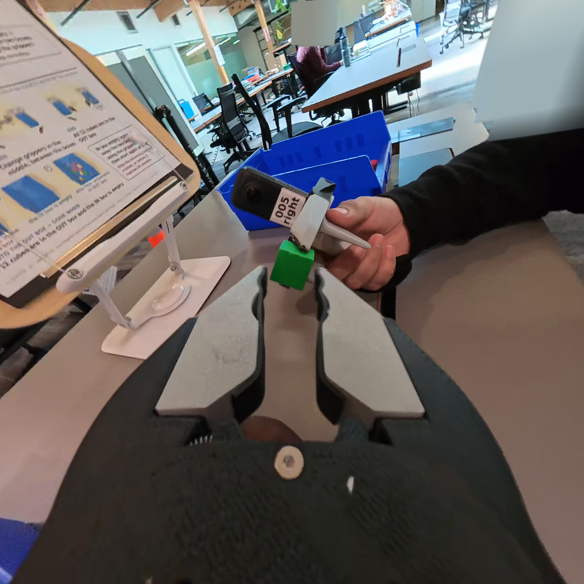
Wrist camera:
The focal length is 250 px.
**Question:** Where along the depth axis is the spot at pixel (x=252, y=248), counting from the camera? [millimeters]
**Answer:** 474 mm

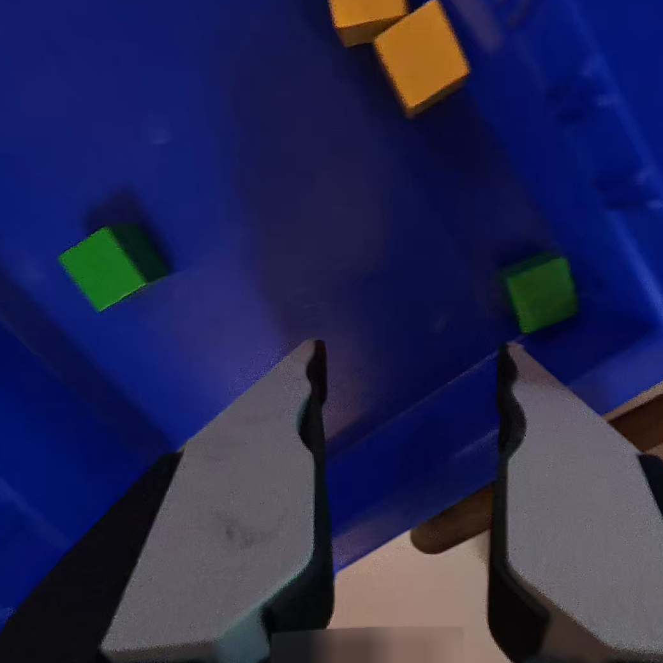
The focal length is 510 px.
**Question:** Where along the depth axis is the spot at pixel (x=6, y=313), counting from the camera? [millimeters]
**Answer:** 215 mm

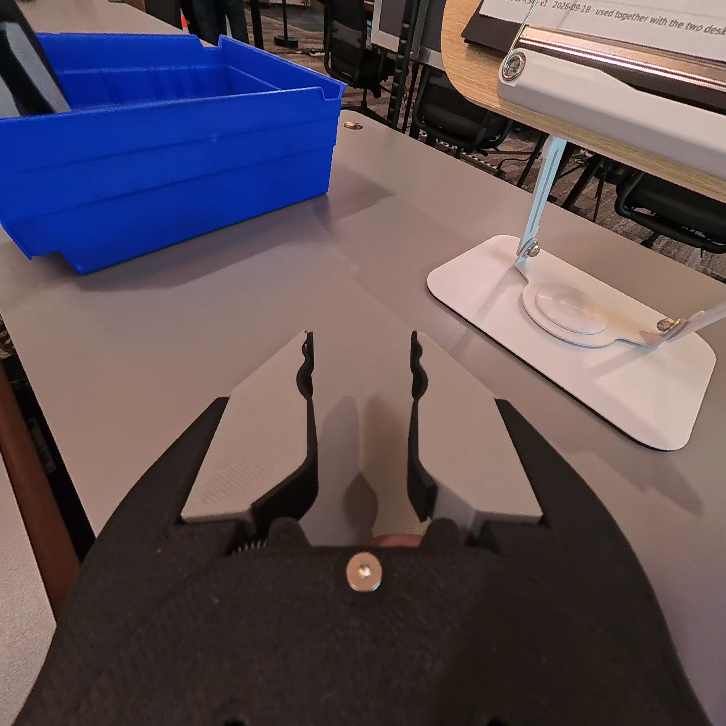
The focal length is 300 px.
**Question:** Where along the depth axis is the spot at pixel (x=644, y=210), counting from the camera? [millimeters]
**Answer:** 1500 mm

